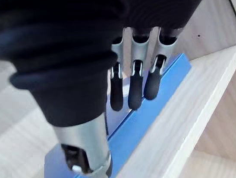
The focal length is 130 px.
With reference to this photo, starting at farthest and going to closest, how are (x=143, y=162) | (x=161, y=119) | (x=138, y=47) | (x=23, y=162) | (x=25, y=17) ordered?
(x=23, y=162), (x=161, y=119), (x=143, y=162), (x=138, y=47), (x=25, y=17)

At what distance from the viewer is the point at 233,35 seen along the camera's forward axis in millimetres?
236

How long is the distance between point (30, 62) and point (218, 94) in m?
0.23

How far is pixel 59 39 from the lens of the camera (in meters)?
0.05

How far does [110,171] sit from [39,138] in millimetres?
354

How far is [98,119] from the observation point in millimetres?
70

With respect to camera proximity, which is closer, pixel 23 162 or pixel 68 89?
pixel 68 89

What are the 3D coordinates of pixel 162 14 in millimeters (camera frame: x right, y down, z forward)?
(25, -41, 73)

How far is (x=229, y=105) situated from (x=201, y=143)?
203 mm

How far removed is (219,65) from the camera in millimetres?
229

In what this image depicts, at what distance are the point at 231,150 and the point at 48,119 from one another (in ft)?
1.77

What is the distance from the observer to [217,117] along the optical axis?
35.8cm

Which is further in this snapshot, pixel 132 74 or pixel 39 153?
pixel 39 153

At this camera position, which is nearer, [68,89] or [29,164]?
[68,89]

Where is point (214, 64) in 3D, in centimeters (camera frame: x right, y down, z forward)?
(18.0, -4.6, 24.1)

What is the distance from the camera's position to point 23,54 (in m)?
0.05

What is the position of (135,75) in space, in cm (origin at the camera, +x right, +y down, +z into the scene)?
(1.8, -1.4, 13.9)

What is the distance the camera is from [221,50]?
26.0cm

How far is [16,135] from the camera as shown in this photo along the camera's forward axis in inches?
13.13

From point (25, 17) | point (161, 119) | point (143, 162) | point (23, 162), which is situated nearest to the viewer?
point (25, 17)

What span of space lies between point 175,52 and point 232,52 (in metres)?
0.11

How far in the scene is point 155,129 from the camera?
0.20 m
